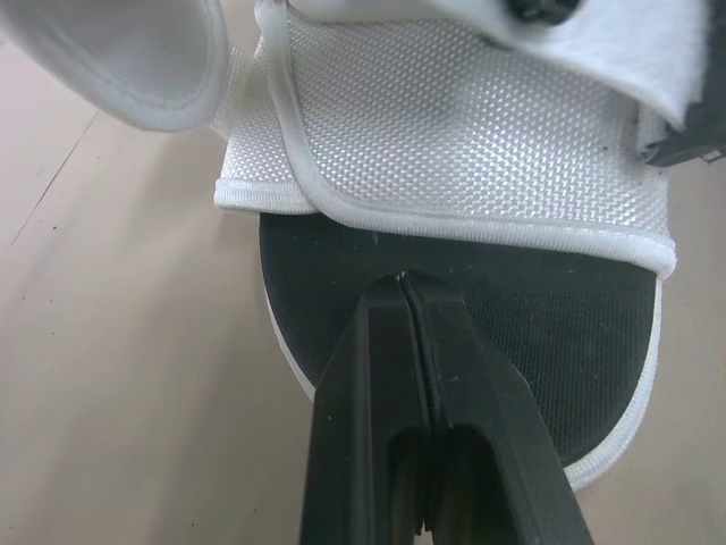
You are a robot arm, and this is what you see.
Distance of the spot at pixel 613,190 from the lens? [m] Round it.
The spot at pixel 613,190 sits about 0.09 metres away.
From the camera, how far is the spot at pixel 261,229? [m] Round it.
The camera is 0.12 metres from the spot at pixel 261,229.
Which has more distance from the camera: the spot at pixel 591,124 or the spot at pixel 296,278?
The spot at pixel 296,278 is more distant.
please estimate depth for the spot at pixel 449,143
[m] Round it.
The spot at pixel 449,143 sits about 0.09 metres away.
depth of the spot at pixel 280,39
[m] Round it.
Roughly 0.11 metres.
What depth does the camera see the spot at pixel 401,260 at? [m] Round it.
That's 0.10 metres.
